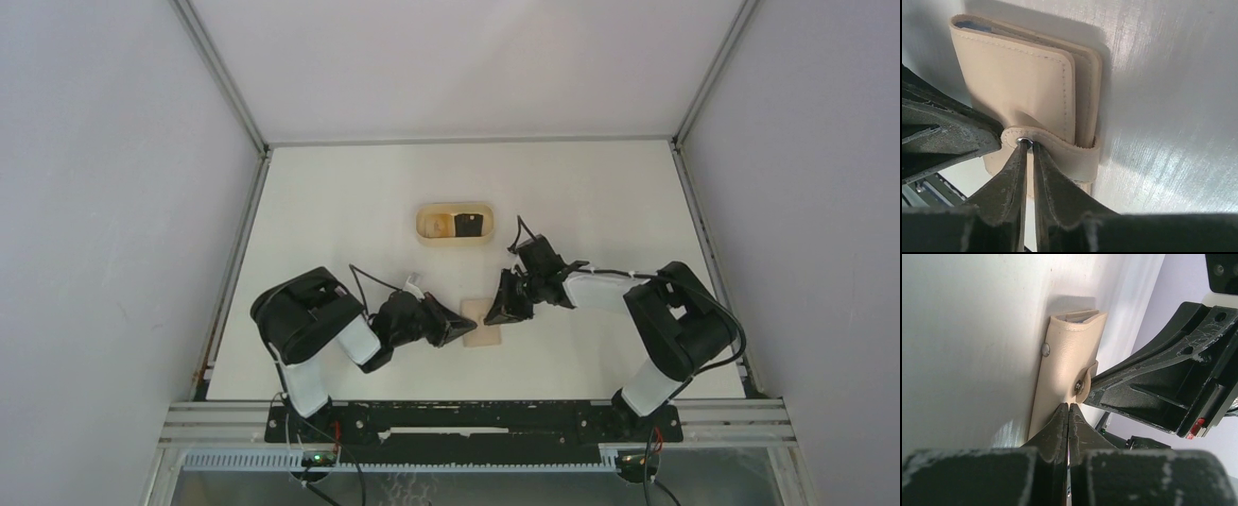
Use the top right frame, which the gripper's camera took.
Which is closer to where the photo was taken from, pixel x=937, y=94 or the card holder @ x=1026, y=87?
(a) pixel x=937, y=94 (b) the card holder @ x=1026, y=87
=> b
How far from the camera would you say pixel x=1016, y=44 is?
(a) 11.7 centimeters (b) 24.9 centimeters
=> a
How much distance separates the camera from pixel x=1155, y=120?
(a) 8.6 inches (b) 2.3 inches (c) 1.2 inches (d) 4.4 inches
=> d
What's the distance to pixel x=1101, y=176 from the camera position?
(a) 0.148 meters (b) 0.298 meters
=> a
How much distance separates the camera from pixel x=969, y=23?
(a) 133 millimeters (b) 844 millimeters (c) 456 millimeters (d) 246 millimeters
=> a
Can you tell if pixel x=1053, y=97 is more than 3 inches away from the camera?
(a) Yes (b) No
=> a
